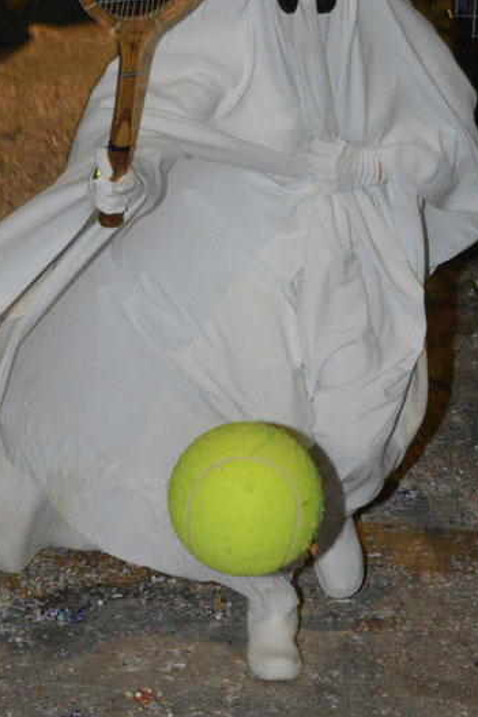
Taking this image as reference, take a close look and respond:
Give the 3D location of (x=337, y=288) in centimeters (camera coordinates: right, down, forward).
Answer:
(24, -17, 434)

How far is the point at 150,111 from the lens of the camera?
4.33 meters

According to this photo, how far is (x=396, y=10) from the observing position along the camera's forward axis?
14.2ft

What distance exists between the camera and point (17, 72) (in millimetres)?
9507

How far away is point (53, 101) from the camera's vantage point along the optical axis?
9080 mm

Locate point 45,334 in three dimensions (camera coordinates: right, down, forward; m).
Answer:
(-0.48, -0.06, 4.41)

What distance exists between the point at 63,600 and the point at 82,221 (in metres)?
1.09

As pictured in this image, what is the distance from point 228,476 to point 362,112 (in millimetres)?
1126

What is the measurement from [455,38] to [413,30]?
277cm

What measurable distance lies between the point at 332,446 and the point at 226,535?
737mm

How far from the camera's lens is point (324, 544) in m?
4.63

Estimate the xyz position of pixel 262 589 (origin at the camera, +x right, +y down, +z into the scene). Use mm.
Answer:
(57, 575, 4334)

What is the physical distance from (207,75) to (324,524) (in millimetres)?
1182

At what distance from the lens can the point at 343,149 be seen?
14.1 ft

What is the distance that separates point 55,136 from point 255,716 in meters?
4.84

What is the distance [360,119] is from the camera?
14.4 ft

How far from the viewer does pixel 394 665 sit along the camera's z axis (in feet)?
14.5

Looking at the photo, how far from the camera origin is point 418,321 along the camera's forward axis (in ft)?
14.6
